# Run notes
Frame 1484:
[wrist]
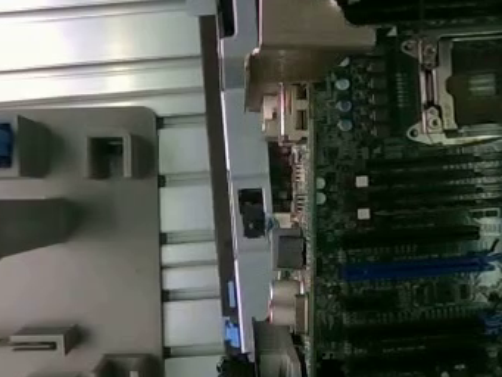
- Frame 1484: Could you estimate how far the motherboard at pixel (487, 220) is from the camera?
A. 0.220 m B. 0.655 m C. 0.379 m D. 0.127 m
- C
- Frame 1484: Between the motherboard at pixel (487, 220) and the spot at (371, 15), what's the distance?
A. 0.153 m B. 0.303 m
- A
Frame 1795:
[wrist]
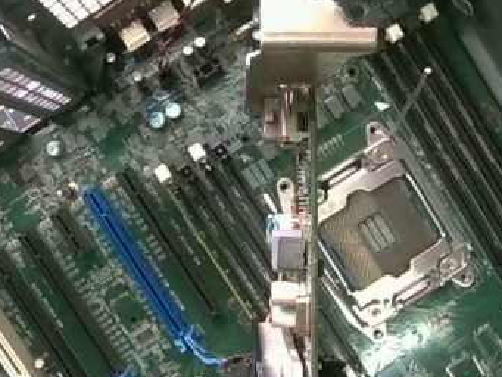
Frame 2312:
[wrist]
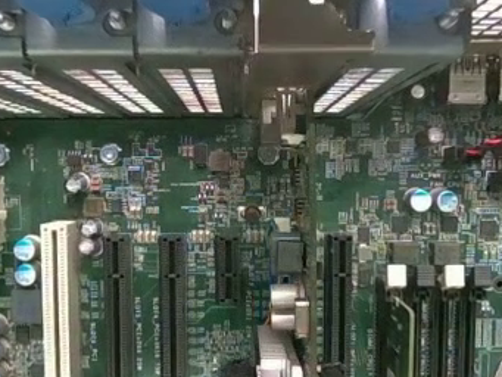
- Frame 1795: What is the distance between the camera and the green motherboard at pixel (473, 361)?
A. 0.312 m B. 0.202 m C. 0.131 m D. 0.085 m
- A
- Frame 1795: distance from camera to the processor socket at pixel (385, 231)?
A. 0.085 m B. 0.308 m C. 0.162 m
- B
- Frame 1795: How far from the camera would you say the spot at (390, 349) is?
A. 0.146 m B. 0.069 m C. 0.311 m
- C
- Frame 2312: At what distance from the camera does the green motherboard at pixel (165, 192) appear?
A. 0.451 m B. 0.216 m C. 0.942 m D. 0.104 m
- B
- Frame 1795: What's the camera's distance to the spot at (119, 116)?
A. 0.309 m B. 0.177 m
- A
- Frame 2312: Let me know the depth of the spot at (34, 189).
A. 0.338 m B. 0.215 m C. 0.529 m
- B
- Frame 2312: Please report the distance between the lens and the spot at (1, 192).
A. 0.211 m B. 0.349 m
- A
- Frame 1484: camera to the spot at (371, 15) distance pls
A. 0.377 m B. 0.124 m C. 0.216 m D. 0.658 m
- A
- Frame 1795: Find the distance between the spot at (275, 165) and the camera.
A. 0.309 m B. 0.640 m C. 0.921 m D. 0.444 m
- A
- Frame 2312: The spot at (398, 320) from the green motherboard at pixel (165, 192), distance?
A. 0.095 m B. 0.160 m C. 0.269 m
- A
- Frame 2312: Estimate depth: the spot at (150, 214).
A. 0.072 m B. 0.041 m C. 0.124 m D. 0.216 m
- D
